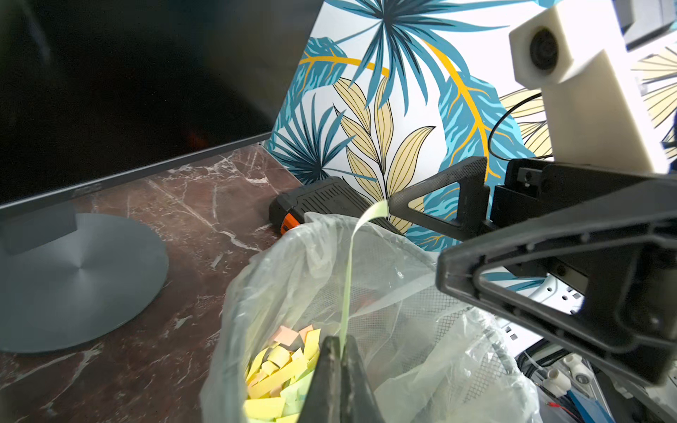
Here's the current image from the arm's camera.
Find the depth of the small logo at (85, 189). 23.0cm.
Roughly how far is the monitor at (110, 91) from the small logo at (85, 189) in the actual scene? 9.8cm.
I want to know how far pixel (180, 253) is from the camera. 41.6cm.
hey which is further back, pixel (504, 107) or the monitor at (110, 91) Pixel (504, 107).
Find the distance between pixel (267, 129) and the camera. 46.0cm.
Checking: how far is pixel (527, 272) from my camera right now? 14.8cm.
